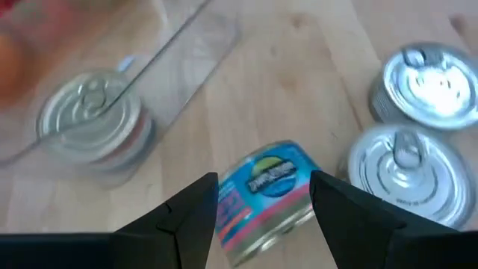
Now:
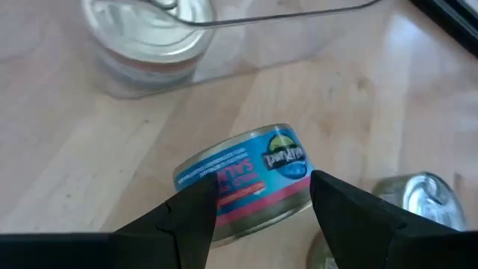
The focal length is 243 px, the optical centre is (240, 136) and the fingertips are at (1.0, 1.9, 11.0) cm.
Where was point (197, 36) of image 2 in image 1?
[130, 101]
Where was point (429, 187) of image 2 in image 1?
[411, 61]
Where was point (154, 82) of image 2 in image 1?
[133, 155]
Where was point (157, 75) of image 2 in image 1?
[131, 150]
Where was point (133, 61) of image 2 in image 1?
[106, 155]
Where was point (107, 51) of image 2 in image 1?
[91, 163]
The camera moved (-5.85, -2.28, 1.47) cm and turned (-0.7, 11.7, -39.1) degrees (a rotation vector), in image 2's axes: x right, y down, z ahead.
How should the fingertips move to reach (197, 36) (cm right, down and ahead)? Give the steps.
Match in image 1: (130, 101)
Lens distortion: small
With the camera's turn undone = (130, 101) rotated by (0.7, -11.7, 39.1) degrees = (123, 9)
Shift in x = 123 − 197 = -74 px
Pixels from centre = 123 − 240 = -117 px
Depth = (focal length × move right − pixels from centre × move ahead) / shift = (243 × (-5.85) − (-117) × 1.47) / (-74) = (-1421.55 − (-171.99)) / (-74) = -1249.56 / (-74) = 16.9 cm
Right of the camera = (x − centre x) × depth / focal length = (197 − 240) × 16.9 / 243 = -3.0 cm
Down from the camera = (y − centre y) × depth / focal length = (36 − 136) × 16.9 / 243 = -7.0 cm
Offset = (right, down, depth) − fingertips = (-3.0, -7.0, 16.9) − (1.0, 1.9, 11.0) = (-4.0, -8.9, 5.9) cm
Would closing now pinch that exact spot? no
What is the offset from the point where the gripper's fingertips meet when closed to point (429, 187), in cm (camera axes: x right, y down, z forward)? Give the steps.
Match in image 1: (411, 61)
Lens distortion: small
With the camera's turn undone = (411, 61) rotated by (0.7, -11.7, 39.1) degrees = (357, 162)
Shift in x = 357 − 429 = -72 px
Pixels from centre = 357 − 240 = 117 px
Depth = (focal length × move right − pixels from centre × move ahead) / shift = (243 × (-5.85) − 117 × 1.47) / (-72) = (-1421.55 − 171.99) / (-72) = -1593.54 / (-72) = 22.1 cm
Right of the camera ≈ 17.4 cm
Down from the camera ≈ 4.7 cm
Offset = (right, down, depth) − fingertips = (17.4, 4.7, 22.1) − (1.0, 1.9, 11.0) = (16.4, 2.8, 11.1) cm
Would closing now pinch that exact spot? no
